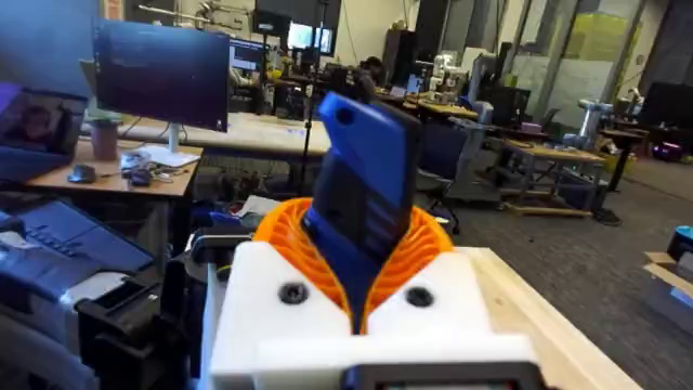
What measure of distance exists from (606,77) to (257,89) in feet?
15.410

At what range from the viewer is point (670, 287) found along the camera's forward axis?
2703 mm

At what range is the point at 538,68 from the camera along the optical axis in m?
6.072

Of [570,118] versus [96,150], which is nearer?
[96,150]

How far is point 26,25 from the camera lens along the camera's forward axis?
238.9cm

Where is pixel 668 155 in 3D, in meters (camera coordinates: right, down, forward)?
(5.341, -0.566, 6.653)

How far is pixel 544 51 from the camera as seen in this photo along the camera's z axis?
236.81 inches

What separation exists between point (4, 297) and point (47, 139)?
1373 millimetres

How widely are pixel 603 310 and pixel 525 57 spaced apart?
15.187 ft

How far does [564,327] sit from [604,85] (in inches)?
230.82

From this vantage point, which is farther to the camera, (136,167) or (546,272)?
(546,272)

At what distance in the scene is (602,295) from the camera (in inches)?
116.35

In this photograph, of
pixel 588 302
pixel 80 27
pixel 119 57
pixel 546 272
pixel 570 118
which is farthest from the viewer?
pixel 570 118

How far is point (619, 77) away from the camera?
5.463 m

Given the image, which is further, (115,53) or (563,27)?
(563,27)

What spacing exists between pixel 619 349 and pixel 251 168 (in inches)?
107.93

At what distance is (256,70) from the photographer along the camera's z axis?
488.0 cm

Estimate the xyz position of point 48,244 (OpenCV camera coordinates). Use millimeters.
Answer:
(-568, 104, 742)

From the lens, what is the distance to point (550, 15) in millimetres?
5913

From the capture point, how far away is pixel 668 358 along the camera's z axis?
7.628 feet

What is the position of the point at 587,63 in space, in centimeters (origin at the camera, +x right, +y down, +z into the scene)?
(336.0, -179.1, 562.7)

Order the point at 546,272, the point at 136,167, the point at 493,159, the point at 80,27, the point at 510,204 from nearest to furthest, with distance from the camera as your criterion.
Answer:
1. the point at 136,167
2. the point at 80,27
3. the point at 546,272
4. the point at 510,204
5. the point at 493,159

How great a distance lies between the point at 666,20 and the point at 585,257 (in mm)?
5016
